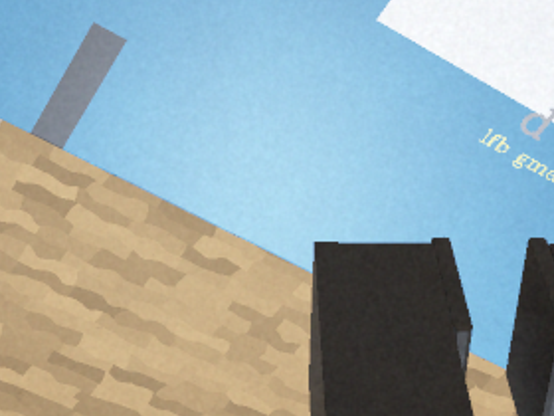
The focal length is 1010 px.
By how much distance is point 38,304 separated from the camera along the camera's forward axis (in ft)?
4.249

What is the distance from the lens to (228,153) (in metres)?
0.415

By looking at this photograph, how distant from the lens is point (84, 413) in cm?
140.4

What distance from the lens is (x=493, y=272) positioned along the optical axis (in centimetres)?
45.1

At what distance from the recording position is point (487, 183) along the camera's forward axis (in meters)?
0.424

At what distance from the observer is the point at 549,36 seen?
38.6 centimetres

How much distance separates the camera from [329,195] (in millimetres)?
427
